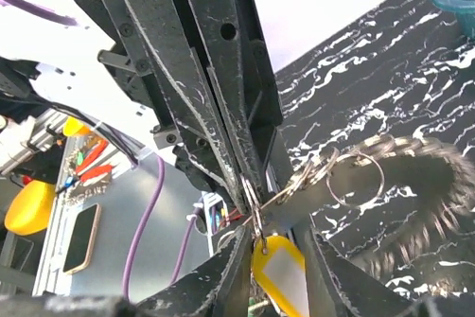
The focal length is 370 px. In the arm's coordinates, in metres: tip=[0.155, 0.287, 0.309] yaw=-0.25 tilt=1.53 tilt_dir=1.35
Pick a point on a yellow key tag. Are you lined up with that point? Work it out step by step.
Yellow key tag: pixel (279, 267)
Spot straight below the gripper: (281, 237)
Error right in the image ~ -0.005 m
Error up in the image ~ -0.009 m
Image right, in the arm's axes = (cos(yaw), sin(yaw)) = (cos(-0.25), sin(-0.25)) = (0.969, -0.247)
Image up, in the arm's axes = (-sin(yaw), cos(yaw)) = (0.247, 0.969)
Move = error right * image right + error up * image up = -0.005 * (0.969, -0.247) + (-0.009) * (0.247, 0.969) = (-0.007, -0.007) m
Goal = tip + move = (0.155, 0.287) + (-0.007, -0.007) = (0.148, 0.280) m
Distance to move = sqrt((-0.007)**2 + (-0.007)**2) = 0.010 m
Lined up (within 0.02 m)? 0.010 < 0.02, so yes
